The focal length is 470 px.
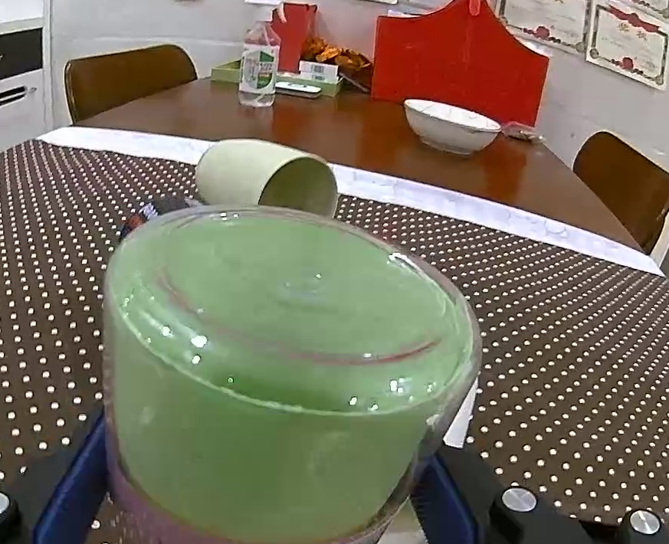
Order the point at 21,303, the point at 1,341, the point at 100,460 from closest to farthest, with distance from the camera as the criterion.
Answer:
the point at 100,460 → the point at 1,341 → the point at 21,303

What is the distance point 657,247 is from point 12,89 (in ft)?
7.07

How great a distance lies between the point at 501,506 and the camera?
0.08 meters

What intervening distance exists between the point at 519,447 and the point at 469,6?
3.232 feet

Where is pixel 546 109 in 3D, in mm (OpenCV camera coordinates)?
(614, -452, 1191)

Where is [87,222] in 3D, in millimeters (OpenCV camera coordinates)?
(-204, -43, 355)

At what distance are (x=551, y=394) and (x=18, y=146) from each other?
2.040 ft

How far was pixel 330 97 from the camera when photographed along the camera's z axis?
3.240ft

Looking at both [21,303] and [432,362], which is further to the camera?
[21,303]

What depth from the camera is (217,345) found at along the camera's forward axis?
63 mm

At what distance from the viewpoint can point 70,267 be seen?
0.30m

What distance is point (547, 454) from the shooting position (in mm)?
230

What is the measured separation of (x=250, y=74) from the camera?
2.560 feet

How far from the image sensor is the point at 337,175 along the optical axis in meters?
0.53

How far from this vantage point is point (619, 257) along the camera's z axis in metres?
0.49

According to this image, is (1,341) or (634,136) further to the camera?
(634,136)

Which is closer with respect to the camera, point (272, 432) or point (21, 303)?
point (272, 432)

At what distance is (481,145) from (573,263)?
341 mm

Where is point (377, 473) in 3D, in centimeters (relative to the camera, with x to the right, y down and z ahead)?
(0.8, 3.2, 7.1)

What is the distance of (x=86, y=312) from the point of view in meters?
0.26

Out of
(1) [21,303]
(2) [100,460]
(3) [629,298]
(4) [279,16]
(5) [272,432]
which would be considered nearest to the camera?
(5) [272,432]

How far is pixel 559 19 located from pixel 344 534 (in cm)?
138.4

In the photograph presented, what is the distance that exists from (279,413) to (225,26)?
1.39 metres
